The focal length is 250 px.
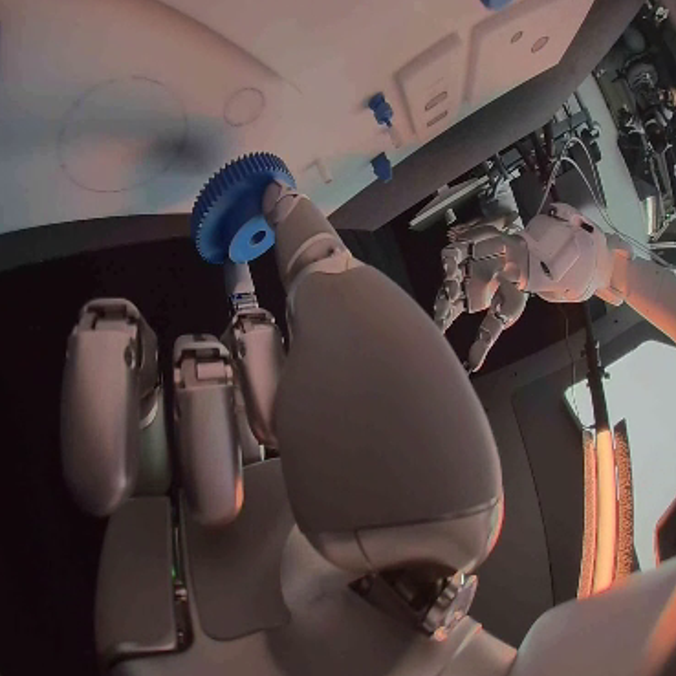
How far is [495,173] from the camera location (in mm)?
1145

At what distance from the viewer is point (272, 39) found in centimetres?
6.8

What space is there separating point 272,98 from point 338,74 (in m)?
0.041

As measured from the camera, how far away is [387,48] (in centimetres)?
10.4

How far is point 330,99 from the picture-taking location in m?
0.128

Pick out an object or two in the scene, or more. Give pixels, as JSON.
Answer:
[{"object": "blue gear", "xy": [244, 209]}]

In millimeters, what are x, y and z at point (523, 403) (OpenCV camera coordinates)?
(1734, 517, 1965)

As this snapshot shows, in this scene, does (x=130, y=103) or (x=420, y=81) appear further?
(x=420, y=81)

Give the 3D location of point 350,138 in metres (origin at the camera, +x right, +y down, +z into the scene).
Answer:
(0.014, -0.136, 0.185)

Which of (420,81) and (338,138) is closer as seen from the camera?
(420,81)

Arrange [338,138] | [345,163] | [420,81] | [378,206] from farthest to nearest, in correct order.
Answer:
[378,206], [345,163], [338,138], [420,81]

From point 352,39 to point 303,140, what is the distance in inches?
2.98

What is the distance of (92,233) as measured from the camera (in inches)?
4.10

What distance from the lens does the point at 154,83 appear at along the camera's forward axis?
0.188ft

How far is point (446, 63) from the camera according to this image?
0.123 meters

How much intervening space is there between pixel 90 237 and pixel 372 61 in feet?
0.674

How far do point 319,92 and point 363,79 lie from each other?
0.106ft

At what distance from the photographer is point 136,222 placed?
12.7 centimetres
